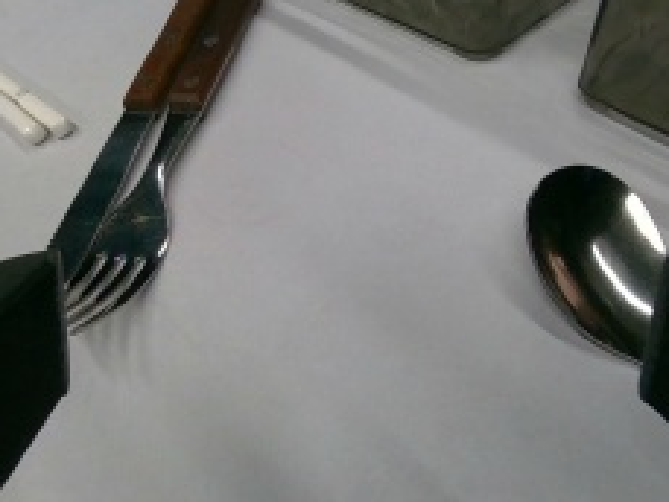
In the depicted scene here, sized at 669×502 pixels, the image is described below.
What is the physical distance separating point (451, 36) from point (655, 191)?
0.304 ft

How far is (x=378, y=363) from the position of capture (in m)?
0.160

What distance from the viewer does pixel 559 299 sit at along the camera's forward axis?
15.9 cm

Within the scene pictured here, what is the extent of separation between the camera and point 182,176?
21.1 centimetres

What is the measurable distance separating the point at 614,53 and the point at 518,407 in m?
0.114

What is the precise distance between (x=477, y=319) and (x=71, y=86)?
18.7 centimetres

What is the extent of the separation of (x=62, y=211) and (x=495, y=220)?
13.7cm

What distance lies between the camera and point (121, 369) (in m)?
0.165

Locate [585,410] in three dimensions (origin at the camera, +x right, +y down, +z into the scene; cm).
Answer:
(5.6, 3.6, 14.9)

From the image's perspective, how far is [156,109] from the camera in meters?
0.224

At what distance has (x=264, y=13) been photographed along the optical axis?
0.272 m

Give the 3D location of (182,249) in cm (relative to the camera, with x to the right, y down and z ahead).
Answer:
(-4.6, -0.1, 19.0)

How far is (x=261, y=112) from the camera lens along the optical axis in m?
0.228

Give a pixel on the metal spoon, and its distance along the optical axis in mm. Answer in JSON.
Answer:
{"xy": [594, 246], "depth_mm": 160}

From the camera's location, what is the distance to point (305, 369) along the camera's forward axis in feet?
0.528

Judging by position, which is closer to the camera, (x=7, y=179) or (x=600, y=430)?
(x=600, y=430)

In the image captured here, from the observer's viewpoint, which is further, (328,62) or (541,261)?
(328,62)
